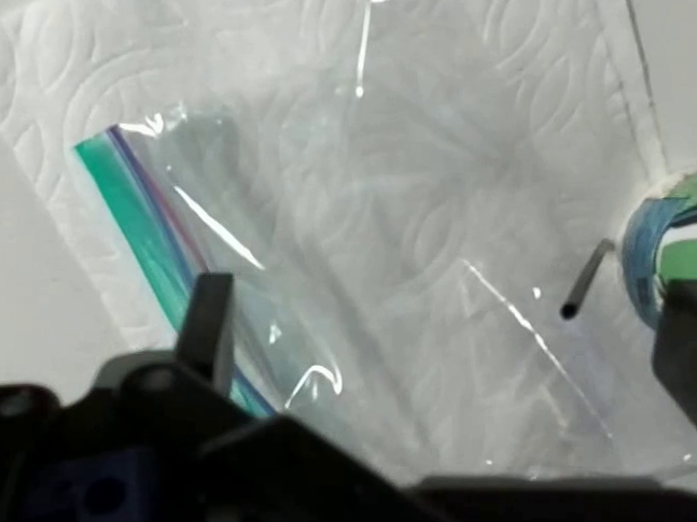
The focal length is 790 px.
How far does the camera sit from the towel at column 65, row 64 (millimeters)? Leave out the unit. 217
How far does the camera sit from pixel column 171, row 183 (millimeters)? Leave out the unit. 234
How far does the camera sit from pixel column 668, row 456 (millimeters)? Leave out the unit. 312
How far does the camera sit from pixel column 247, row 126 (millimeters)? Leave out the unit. 235
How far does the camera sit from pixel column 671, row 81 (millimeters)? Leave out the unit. 262
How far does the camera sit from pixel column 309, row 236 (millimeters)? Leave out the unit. 251
